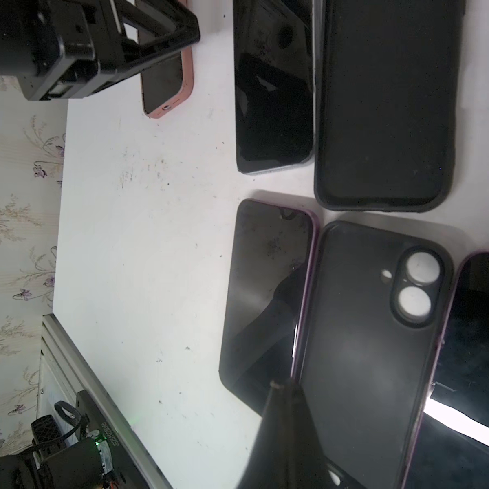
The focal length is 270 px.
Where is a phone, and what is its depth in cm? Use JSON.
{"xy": [276, 231], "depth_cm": 19.2}
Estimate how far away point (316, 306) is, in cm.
17.8
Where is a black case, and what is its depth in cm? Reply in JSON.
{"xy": [368, 353], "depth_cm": 16.0}
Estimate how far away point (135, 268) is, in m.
0.326
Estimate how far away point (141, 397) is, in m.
0.325
